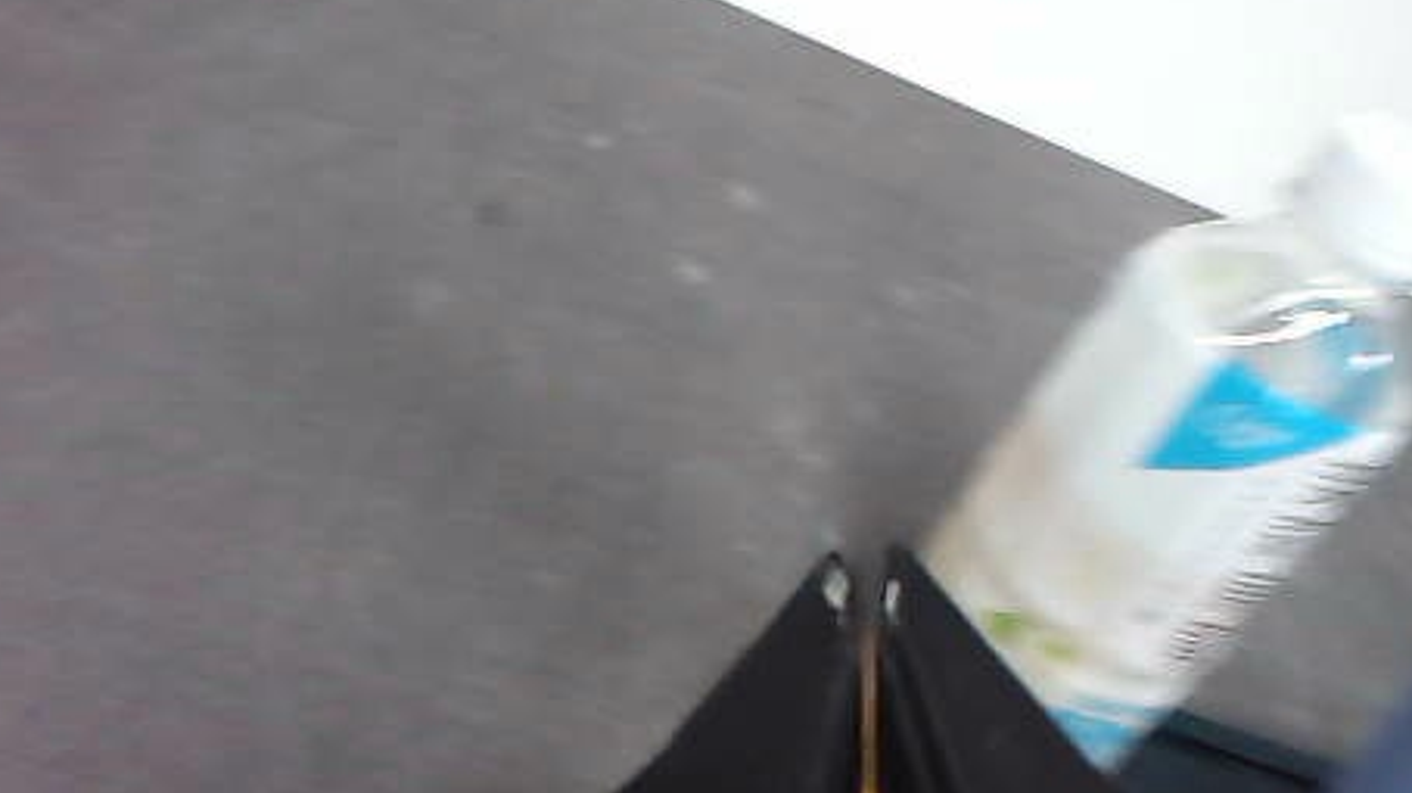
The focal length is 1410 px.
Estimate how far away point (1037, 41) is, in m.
0.760
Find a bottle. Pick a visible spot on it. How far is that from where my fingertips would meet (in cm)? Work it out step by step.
Where the fingertips would meet: at (880, 593), depth ≈ 12.3 cm
Bottle: at (1236, 390), depth ≈ 25.7 cm
Ahead = object depth - fingertip depth = 25.7 - 12.3 = 13.4 cm
Right of the fingertips ≈ 6.6 cm
Down from the fingertips ≈ -0.5 cm
Distance = sqrt(ahead^2 + right^2 + down^2) = sqrt(13.4^2 + 6.6^2 + (-0.5)^2) = 14.9 cm
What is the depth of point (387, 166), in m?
0.490
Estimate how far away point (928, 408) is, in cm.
52.0
